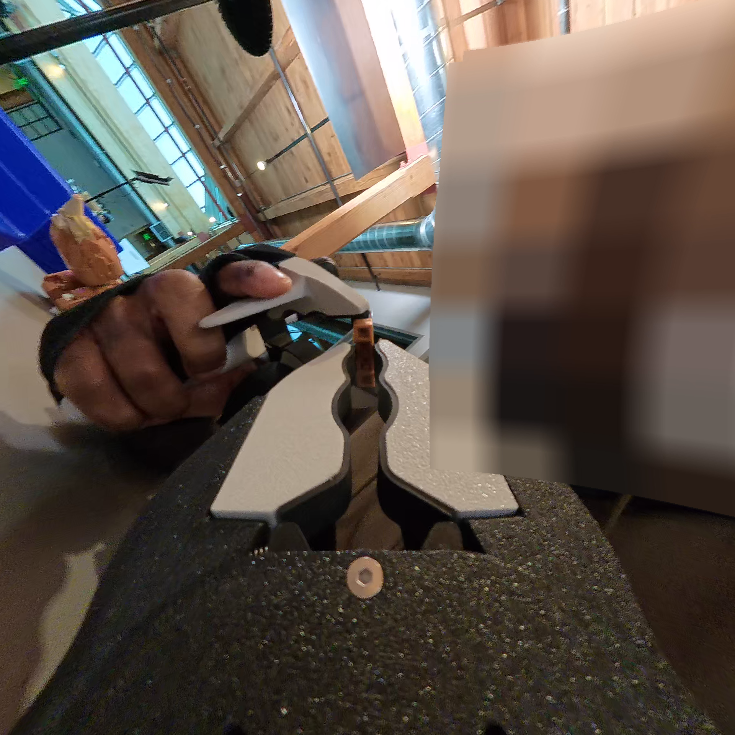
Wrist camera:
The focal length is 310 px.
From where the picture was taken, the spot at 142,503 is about 21 centimeters away.
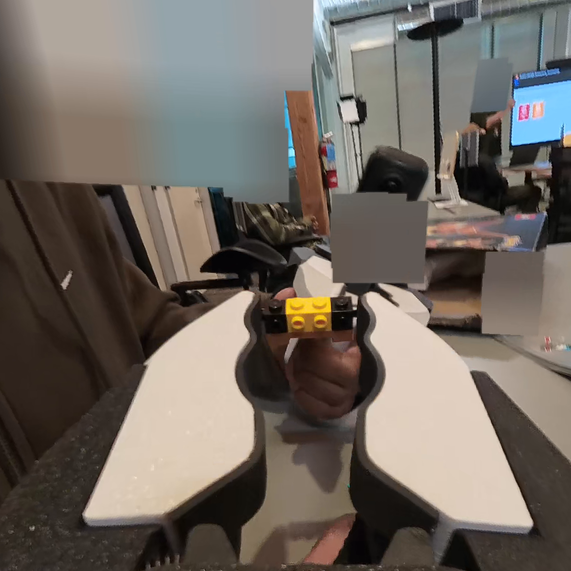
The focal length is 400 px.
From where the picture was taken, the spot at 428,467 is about 7 centimeters away.
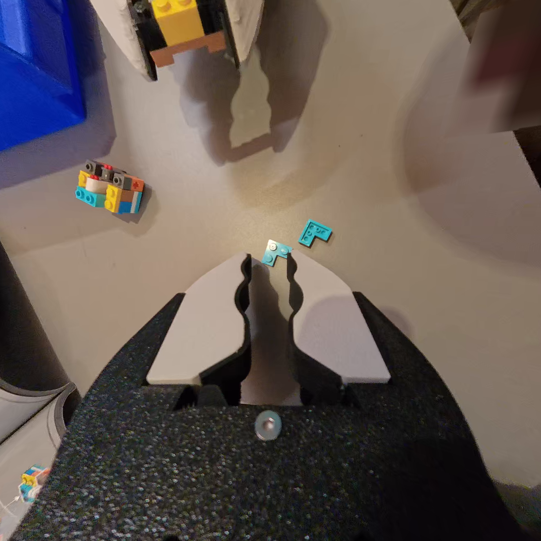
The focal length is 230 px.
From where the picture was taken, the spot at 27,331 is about 18 centimeters away.
